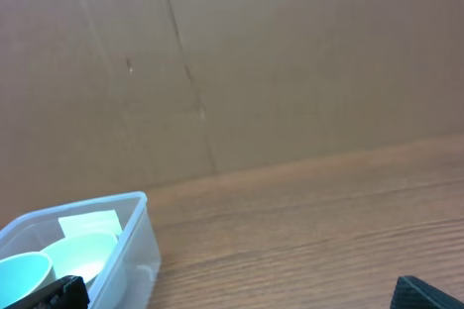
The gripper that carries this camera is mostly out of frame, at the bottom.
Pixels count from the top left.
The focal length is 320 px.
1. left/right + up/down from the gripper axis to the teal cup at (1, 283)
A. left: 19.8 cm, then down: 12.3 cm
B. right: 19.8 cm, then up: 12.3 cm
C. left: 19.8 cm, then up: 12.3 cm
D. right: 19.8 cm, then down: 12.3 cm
A.
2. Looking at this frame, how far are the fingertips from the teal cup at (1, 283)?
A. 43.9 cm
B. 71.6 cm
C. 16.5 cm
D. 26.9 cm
D.
